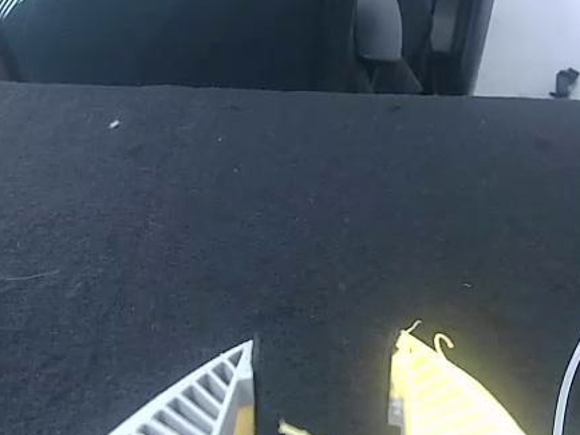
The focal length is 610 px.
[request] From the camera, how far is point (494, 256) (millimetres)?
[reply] 333 mm.
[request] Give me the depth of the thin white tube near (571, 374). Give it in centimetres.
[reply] It's roughly 26.7 cm from the lens.
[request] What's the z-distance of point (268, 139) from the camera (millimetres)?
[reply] About 440 mm from the camera.
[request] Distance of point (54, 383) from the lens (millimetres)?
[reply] 272 mm or so.
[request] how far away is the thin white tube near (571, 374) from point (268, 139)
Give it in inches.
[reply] Straight line: 10.1 in.
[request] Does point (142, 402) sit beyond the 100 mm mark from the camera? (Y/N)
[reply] Y
